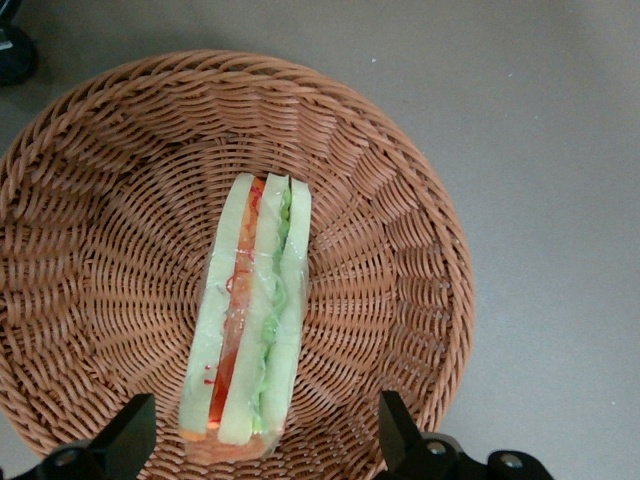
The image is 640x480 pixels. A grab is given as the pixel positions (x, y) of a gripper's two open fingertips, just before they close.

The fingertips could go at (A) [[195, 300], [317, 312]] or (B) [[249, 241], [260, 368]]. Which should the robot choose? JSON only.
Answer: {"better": "A", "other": "finger_hits_object"}

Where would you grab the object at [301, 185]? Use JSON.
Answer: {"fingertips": [[183, 310], [324, 321]]}

